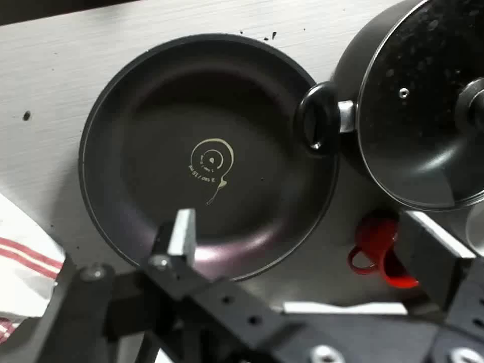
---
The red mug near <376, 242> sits 50.2 centimetres from the camera.
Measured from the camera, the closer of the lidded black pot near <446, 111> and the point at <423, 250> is the point at <423, 250>.
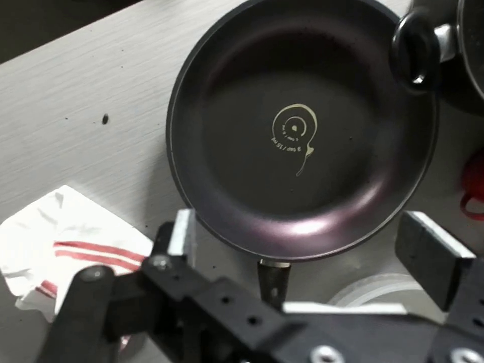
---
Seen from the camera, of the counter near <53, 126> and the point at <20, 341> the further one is the point at <20, 341>.
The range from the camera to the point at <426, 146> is 43.2 centimetres.
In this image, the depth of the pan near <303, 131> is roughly 46.5 centimetres.
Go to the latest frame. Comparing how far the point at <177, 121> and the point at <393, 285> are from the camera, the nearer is the point at <177, 121>.
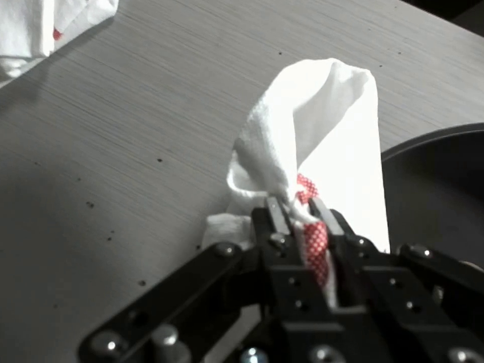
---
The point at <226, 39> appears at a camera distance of 35.6 centimetres.
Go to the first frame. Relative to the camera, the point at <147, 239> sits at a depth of 48.5 centimetres.
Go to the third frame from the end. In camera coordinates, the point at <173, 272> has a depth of 11.0 centimetres.
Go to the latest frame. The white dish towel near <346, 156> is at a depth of 17.7 centimetres.
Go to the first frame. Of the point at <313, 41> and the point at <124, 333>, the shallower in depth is the point at <124, 333>.
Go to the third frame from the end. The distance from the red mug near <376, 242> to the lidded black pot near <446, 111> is 18.6 centimetres.
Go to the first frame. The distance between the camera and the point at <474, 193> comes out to 44.0 centimetres.
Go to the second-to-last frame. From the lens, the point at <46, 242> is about 45.5 centimetres away.
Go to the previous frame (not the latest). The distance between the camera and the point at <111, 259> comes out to 46.4 centimetres.
